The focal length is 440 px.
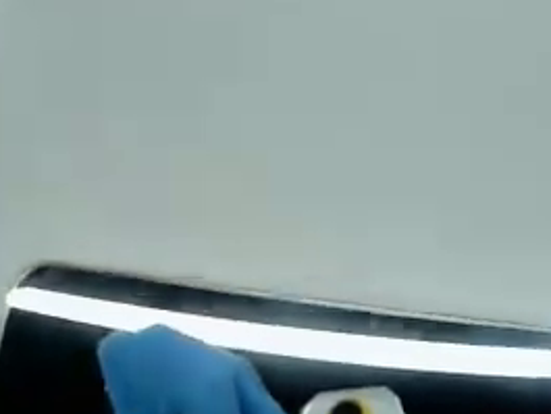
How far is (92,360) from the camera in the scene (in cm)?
14.6

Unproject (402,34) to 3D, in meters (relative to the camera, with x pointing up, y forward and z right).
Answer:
(0.085, 0.199, 0.065)

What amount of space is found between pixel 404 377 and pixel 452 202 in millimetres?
67

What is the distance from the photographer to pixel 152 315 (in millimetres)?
151

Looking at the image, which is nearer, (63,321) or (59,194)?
(63,321)

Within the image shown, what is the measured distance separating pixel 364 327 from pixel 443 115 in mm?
96

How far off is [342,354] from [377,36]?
14.9 cm

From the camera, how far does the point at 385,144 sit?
173mm

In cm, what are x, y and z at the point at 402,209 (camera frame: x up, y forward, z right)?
(0.0, 15.9, 4.8)

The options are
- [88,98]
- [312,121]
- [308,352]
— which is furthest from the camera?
[88,98]

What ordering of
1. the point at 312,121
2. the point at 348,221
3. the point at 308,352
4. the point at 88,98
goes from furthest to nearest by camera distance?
the point at 88,98
the point at 312,121
the point at 348,221
the point at 308,352

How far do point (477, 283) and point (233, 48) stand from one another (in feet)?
0.510

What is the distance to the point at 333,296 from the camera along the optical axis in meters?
0.148

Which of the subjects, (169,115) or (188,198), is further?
(169,115)

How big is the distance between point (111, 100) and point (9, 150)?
2.66 inches

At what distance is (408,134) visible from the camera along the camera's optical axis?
17.3 centimetres

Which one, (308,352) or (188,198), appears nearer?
(308,352)

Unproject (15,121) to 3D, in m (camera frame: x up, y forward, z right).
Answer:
(0.055, 0.222, -0.150)

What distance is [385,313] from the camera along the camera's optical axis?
139 mm

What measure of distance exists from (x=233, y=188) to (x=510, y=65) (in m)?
0.146

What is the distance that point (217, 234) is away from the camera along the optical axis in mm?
167

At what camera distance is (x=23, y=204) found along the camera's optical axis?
19.2cm

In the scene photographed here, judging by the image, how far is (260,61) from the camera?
0.671 ft
